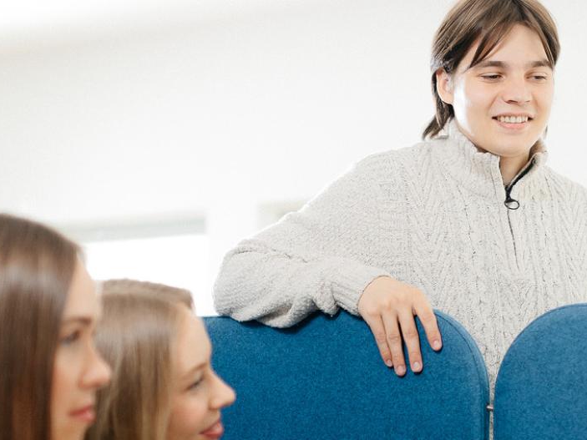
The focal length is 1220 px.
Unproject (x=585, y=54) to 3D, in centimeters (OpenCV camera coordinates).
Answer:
(106, -60, 434)

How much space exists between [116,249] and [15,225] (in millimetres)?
4677

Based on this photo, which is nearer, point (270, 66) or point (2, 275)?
point (2, 275)

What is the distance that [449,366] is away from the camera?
124 centimetres

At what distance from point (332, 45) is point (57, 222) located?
1.69 m

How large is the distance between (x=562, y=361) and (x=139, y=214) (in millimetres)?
4514

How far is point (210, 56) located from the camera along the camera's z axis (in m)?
5.46

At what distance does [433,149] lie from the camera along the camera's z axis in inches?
61.0

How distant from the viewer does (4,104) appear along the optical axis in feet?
20.2

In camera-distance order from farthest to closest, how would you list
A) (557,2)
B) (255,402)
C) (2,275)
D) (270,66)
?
(270,66)
(557,2)
(255,402)
(2,275)

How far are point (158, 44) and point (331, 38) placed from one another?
38.1 inches

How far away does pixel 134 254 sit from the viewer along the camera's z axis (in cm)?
577

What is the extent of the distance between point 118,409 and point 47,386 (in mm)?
333

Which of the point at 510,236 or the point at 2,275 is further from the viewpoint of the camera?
the point at 510,236

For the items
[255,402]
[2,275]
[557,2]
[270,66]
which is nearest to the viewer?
[2,275]

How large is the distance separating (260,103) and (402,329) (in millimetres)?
4056

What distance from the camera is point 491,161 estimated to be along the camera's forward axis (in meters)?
1.52

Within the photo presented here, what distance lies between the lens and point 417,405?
4.16ft

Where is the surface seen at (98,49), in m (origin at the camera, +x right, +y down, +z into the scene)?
(-0.90, -0.79, 5.85)

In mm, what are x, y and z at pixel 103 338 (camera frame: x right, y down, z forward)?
(-223, 140, 1485)

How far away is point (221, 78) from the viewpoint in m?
5.40

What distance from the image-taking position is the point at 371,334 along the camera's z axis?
4.25 feet
